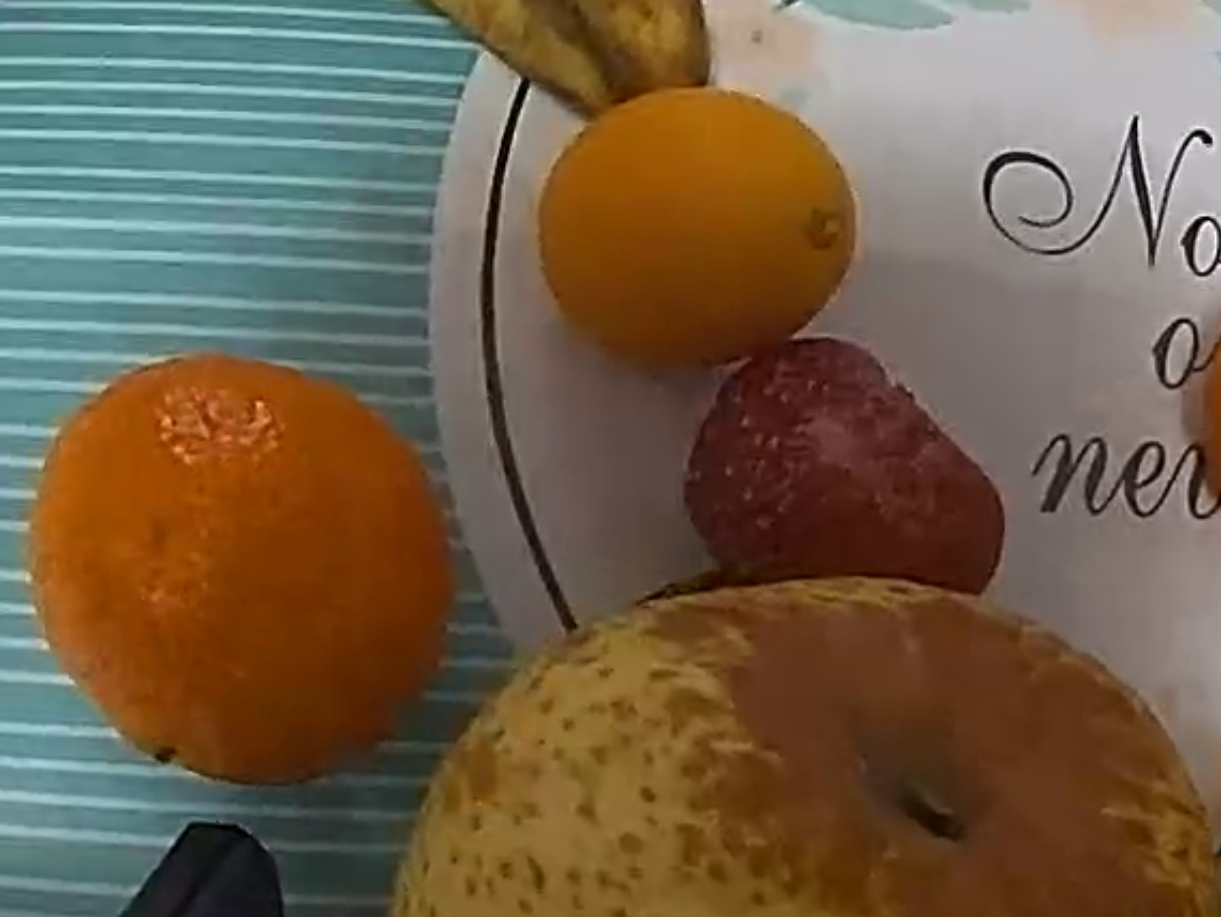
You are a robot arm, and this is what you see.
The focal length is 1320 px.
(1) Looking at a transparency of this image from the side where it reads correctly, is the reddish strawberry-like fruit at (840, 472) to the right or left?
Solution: right
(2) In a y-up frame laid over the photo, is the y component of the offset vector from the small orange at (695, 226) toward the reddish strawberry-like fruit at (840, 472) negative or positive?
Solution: negative
